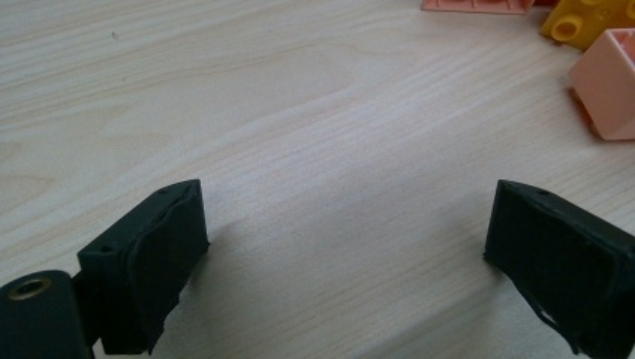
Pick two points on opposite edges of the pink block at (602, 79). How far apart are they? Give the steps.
Real size: about 3.5 cm
Edges: (602, 33), (602, 136)
Size in pixels = 136 - 33 = 103 px
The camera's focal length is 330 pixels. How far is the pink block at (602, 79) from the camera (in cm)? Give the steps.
Depth = focal length * real size / size in pixels = 330 * 3.5 / 103 = 11.2 cm
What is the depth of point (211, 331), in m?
0.090
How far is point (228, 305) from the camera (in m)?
0.093
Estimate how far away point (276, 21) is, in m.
0.150
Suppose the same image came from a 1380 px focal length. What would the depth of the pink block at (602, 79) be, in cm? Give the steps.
Depth = focal length * real size / size in pixels = 1380 * 3.5 / 103 = 46.9 cm
